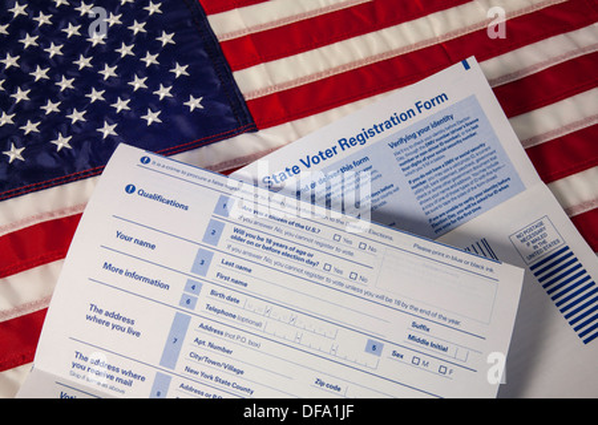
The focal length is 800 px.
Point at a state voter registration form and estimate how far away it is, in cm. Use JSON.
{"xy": [262, 300], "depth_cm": 38.6}
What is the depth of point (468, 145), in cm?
43.5
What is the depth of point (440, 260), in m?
0.393
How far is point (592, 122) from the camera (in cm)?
45.6
